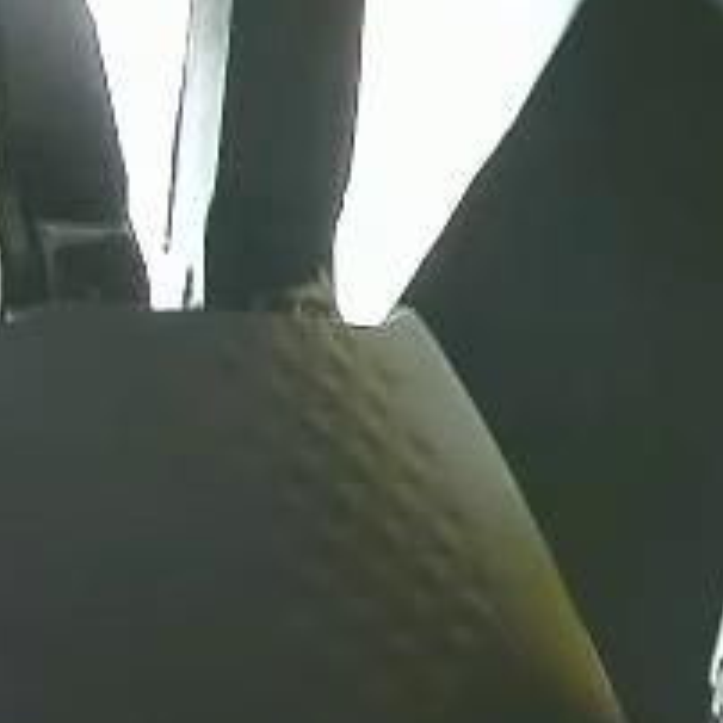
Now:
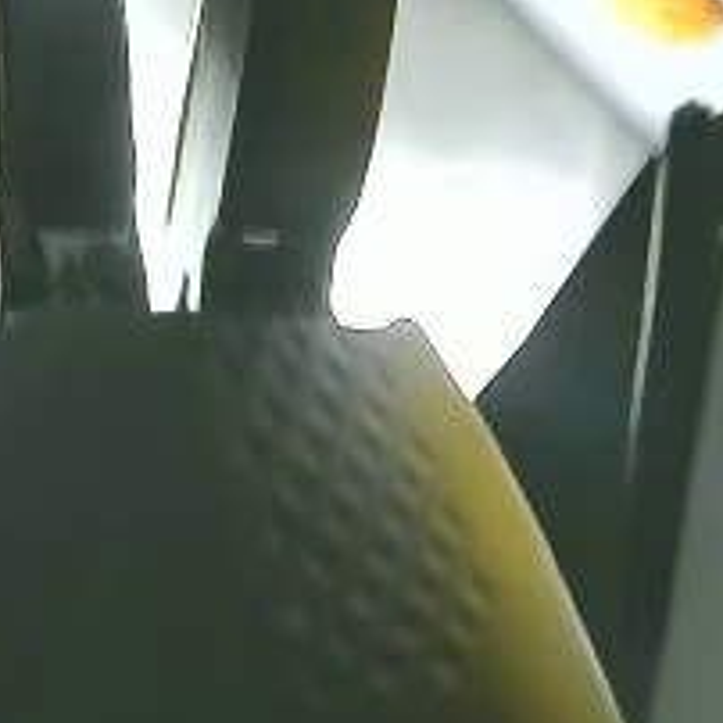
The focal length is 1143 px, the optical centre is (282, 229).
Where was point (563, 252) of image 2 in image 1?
[545, 22]
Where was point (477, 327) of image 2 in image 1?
[465, 104]
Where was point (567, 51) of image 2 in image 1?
out of view
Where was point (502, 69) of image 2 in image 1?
out of view
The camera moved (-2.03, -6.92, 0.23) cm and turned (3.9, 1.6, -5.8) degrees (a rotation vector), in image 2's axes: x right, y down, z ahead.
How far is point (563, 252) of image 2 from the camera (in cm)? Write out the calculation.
Same point in image 1: (545, 22)
Lens distortion: small
Corrected for the turn = (545, 22) rotated by (-3.9, -1.6, 5.8) degrees = (525, 128)
Disparity in y = 128 - 252 = -124 px
Pixels from centre = 128 - 229 = -101 px
Depth = (focal length × move down - pixels from centre × move ahead) / disparity = (1143 × (-6.92) - (-101) × 0.23) / (-124) = (-7909.56 - (-23.23)) / (-124) = -7886.33 / (-124) = 63.6 cm
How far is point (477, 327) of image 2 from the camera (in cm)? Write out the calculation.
Same point in image 1: (465, 104)
Lens distortion: small
Corrected for the turn = (465, 104) rotated by (-3.9, -1.6, 5.8) degrees = (439, 200)
Disparity in y = 200 - 327 = -127 px
Pixels from centre = 200 - 229 = -29 px
Depth = (focal length × move down - pixels from centre × move ahead) / disparity = (1143 × (-6.92) - (-29) × 0.23) / (-127) = (-7909.56 - (-6.67)) / (-127) = -7902.89 / (-127) = 62.2 cm
